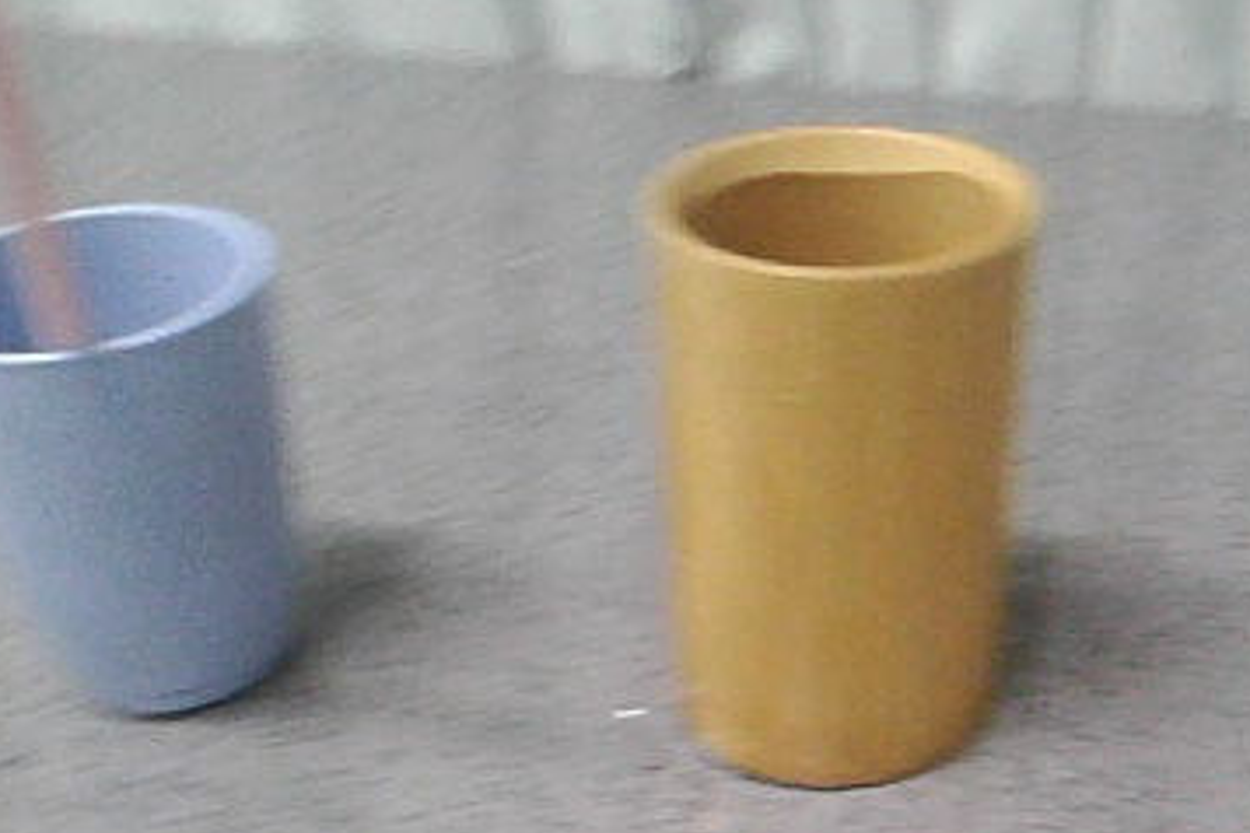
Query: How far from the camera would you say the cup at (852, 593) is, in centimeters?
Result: 37.1 centimeters.
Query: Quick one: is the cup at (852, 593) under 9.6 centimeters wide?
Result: Yes.
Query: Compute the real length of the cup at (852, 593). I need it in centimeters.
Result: 15.0 centimeters.
